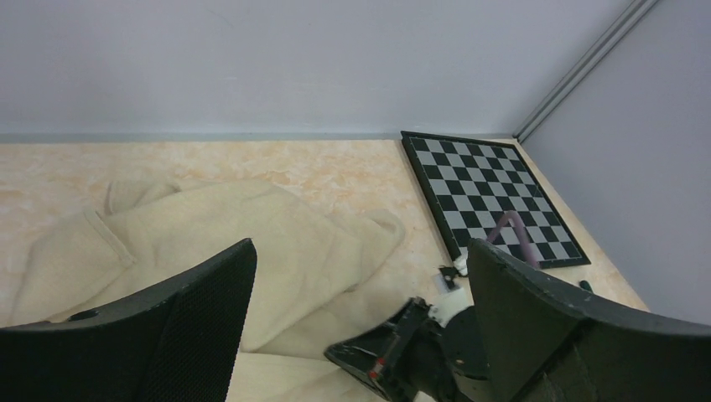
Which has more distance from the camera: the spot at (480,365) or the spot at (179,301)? The spot at (480,365).
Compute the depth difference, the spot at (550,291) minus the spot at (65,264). About -11.6 in.
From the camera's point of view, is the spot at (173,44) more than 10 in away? Yes.
